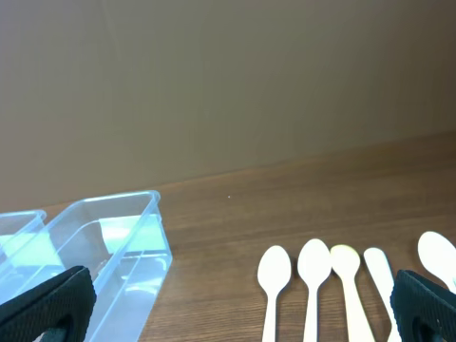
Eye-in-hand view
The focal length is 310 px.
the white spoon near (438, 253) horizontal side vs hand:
Right
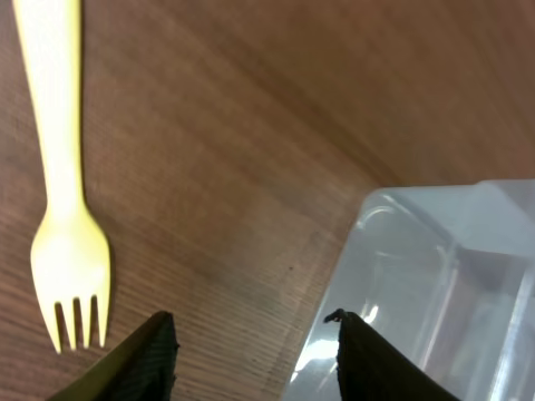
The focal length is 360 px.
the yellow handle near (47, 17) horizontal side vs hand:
Left
